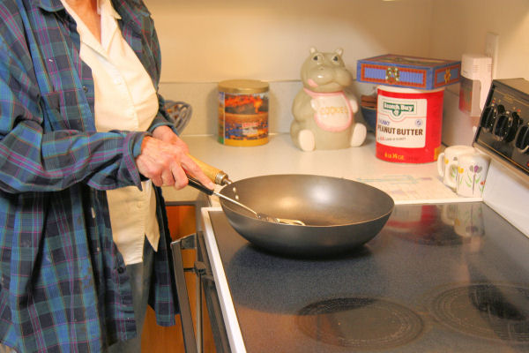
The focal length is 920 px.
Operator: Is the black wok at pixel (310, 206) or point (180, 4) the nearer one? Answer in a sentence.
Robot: Of the black wok at pixel (310, 206) and point (180, 4), nearest the camera position is the black wok at pixel (310, 206).
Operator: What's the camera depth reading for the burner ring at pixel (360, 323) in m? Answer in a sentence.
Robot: The depth of the burner ring at pixel (360, 323) is 1.43 meters.
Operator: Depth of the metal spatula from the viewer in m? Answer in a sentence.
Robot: The metal spatula appears at a camera distance of 1.64 meters.
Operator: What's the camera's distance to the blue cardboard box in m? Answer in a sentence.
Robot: The range from the camera to the blue cardboard box is 2.07 meters.
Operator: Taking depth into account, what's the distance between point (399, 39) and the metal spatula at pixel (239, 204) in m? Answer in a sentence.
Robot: The estimated distance from the metal spatula at pixel (239, 204) to point (399, 39) is 0.98 meters.
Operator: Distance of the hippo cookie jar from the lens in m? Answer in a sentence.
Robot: In camera coordinates, the hippo cookie jar has a depth of 2.24 meters.
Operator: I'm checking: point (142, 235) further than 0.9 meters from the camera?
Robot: yes
